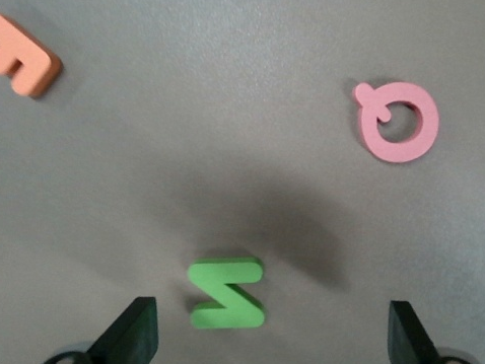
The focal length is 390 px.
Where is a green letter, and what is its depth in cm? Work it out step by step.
Position in the image: (227, 292)
Opposite edges: (224, 258), (227, 327)
Size in pixels = sqrt((227 - 224)^2 + (327 - 258)^2) = 69 px
Physical size: about 3.1 cm
Distance = focal length * physical size / size in pixels = 390 * 3.1 / 69 = 17.5 cm
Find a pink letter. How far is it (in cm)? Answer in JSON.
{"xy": [396, 121], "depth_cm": 16.9}
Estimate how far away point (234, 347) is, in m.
0.18
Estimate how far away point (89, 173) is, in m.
0.17
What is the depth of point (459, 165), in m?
0.17
